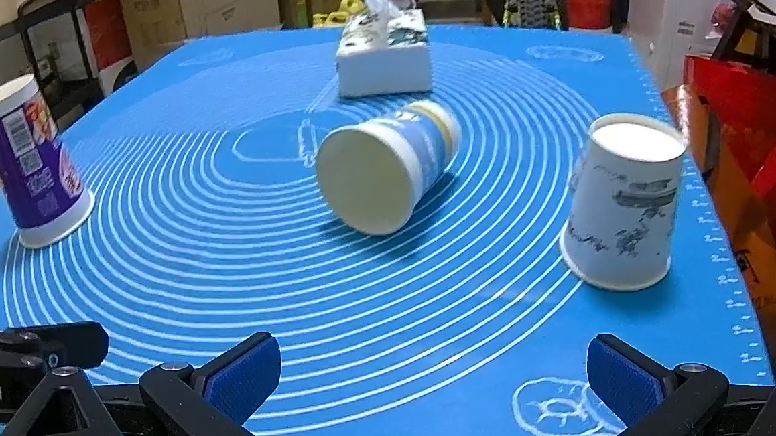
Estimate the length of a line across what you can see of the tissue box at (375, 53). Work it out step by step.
True size ≈ 8.8 cm
Edge pixels: (336, 57), (428, 50)
Apparent size = sqrt((428 - 336)^2 + (57 - 50)^2) = 92 px
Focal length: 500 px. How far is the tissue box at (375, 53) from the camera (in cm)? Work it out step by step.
Depth = focal length * true size / apparent size = 500 * 8.8 / 92 = 47.8 cm
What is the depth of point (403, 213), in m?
0.291
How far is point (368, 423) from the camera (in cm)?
20.8
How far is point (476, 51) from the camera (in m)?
0.572
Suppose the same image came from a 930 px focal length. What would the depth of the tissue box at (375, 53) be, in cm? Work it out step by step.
Depth = focal length * true size / apparent size = 930 * 8.8 / 92 = 89.0 cm
